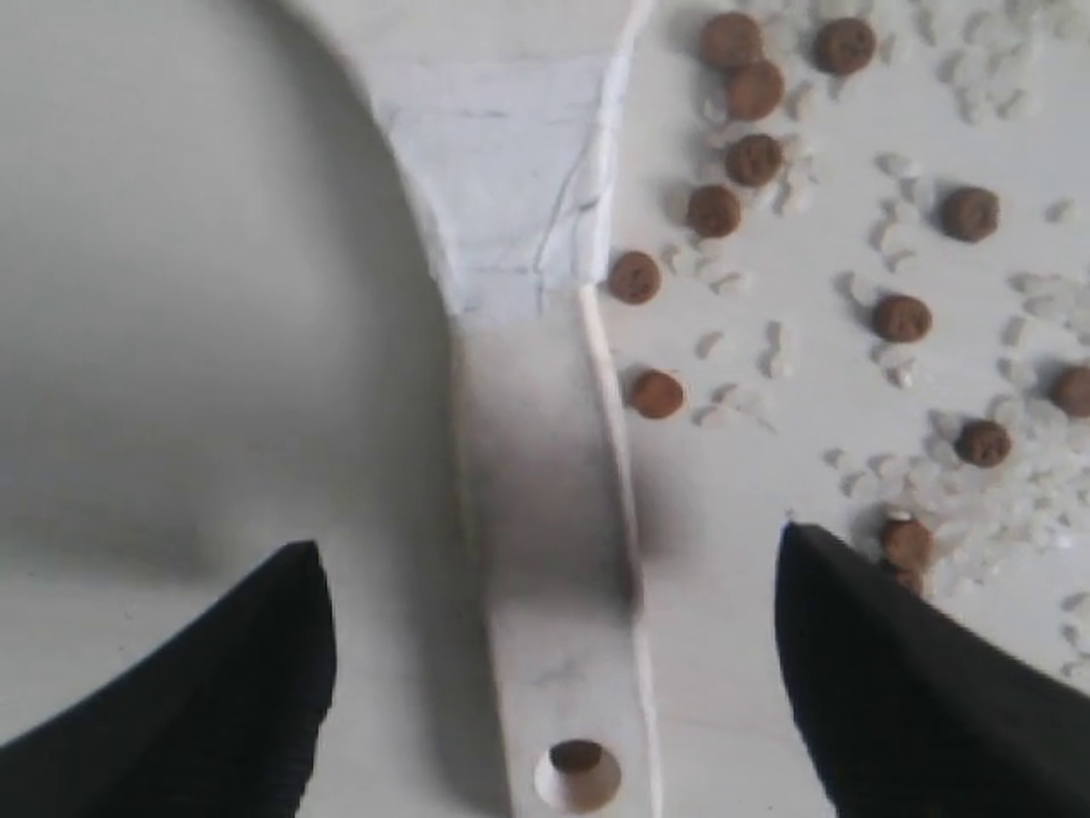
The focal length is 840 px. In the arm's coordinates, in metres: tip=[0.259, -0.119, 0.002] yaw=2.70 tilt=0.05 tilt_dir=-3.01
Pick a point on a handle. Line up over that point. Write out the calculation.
Handle: pixel (544, 460)
Going straight down, the gripper lands at: (552, 579)
Offset right in the picture ≈ -0.002 m
Offset up in the picture ≈ 0.018 m
Picture right, in the arm's axes = (cos(yaw), sin(yaw)) = (cos(2.70), sin(2.70)) = (-0.904, 0.427)
Picture up, in the arm's axes = (-sin(yaw), cos(yaw)) = (-0.427, -0.904)
Move = offset right · picture right + offset up · picture up = -0.002 · (-0.904, 0.427) + 0.018 · (-0.427, -0.904) = (-0.006, -0.017) m
Goal = tip + move = (0.259, -0.119) + (-0.006, -0.017) = (0.253, -0.136) m
Distance to move = √((-0.006)² + (-0.017)²) = 0.018 m
Already lined up (within 0.02 m)? 0.018 < 0.02, so yes
